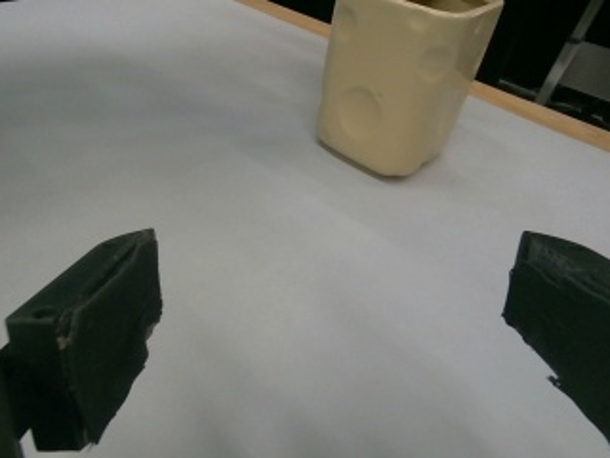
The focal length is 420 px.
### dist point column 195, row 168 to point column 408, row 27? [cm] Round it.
15

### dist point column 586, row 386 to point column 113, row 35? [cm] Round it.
47

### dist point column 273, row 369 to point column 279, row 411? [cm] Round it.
2

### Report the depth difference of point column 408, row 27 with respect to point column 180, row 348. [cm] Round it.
4

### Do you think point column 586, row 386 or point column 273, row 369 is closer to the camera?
point column 586, row 386

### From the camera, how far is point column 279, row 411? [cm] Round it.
17

